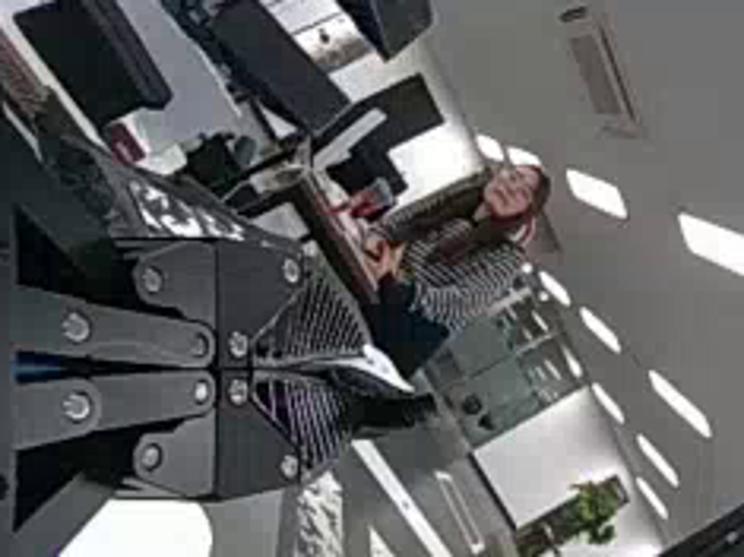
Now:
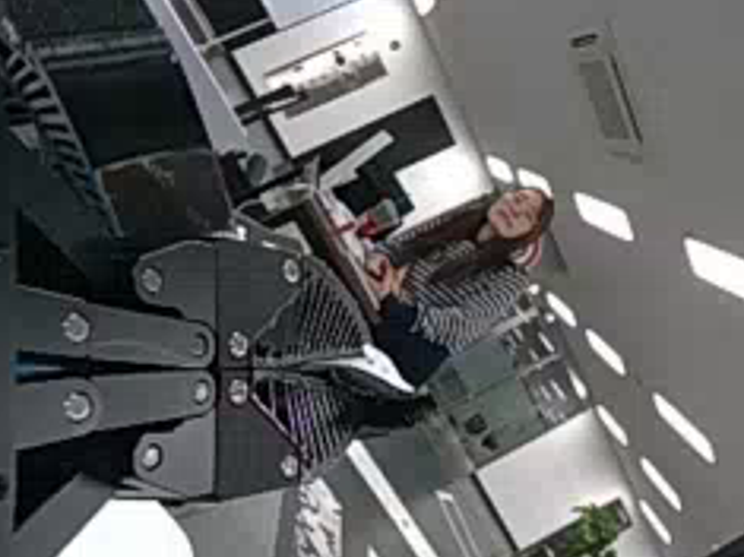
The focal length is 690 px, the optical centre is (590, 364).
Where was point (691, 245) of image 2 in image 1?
[685, 220]
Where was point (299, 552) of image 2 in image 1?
[302, 533]
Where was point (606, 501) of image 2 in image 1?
[603, 479]
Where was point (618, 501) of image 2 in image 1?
[615, 478]
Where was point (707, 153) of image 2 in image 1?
[700, 127]
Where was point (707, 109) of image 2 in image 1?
[700, 82]
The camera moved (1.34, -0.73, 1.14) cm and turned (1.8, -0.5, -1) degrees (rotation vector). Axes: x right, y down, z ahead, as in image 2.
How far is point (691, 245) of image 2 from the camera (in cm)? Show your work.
Same point in image 1: (685, 220)
Lens distortion: small
With the camera's turn undone = (685, 220) rotated by (-1.8, 0.5, 1) degrees = (693, 244)
Disparity in x = 693 - 691 = 2 px, too small to triangulate
Depth by eye ≈ 457.5 cm
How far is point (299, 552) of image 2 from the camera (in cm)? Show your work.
Same point in image 1: (302, 533)
Lens distortion: small
With the camera's turn undone = (302, 533) rotated by (-1.8, 0.5, 1) degrees = (304, 550)
Disparity in x = 304 - 299 = 5 px, too small to triangulate
Depth by eye ≈ 305.6 cm
